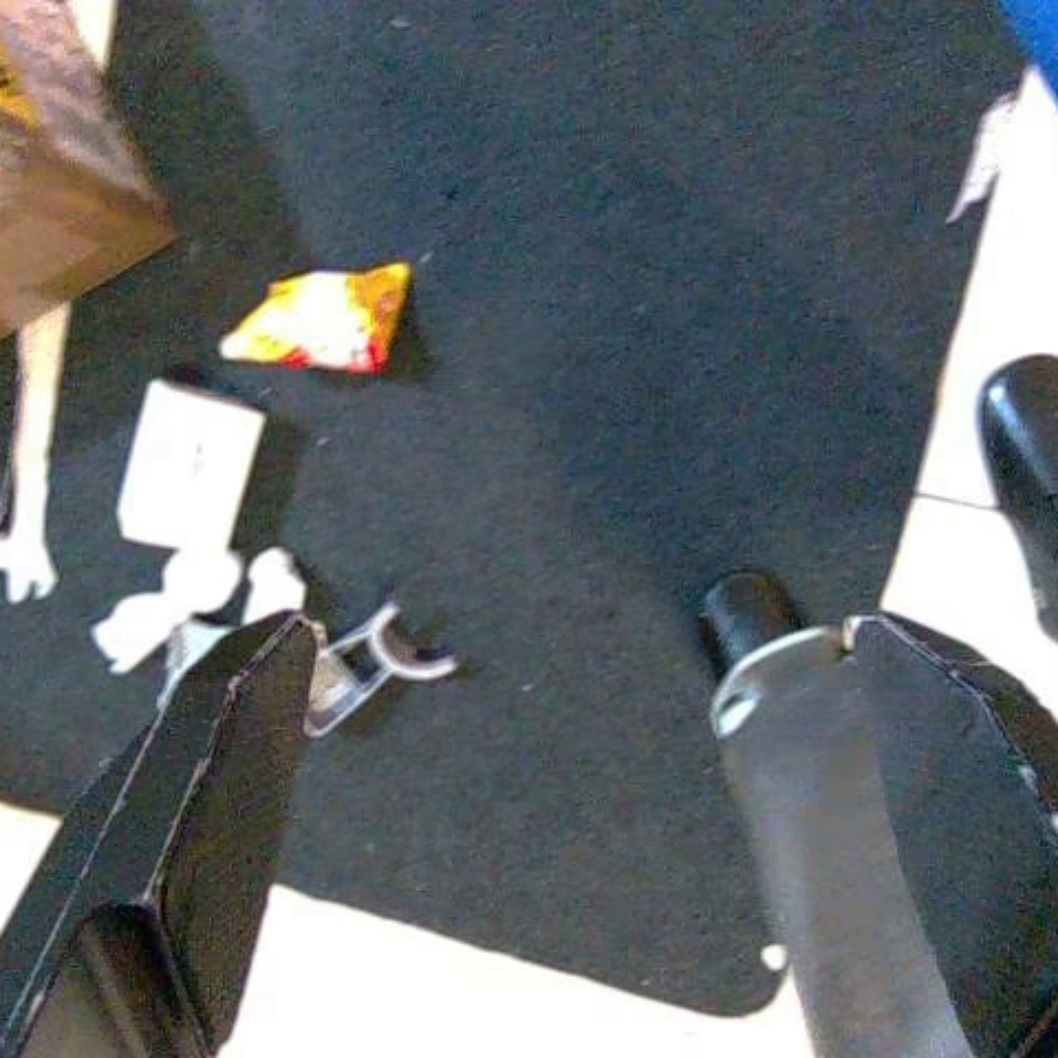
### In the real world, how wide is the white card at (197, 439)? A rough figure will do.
8 cm

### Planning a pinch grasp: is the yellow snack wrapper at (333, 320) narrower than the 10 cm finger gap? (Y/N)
Y

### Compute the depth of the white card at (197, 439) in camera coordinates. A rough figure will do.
59 cm

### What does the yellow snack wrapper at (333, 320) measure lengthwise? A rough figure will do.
10 cm

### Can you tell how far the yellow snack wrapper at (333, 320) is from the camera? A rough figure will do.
59 cm

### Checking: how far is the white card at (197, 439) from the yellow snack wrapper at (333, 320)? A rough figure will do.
12 cm

